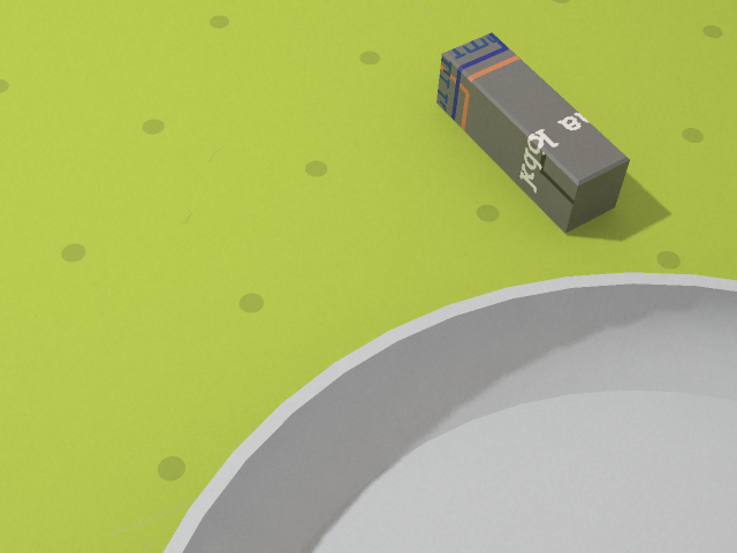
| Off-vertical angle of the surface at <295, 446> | 22° |
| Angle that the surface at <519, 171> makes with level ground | 90° |
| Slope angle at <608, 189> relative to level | 90° |
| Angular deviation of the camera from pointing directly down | 38° |
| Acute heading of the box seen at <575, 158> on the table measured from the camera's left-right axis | 57° |
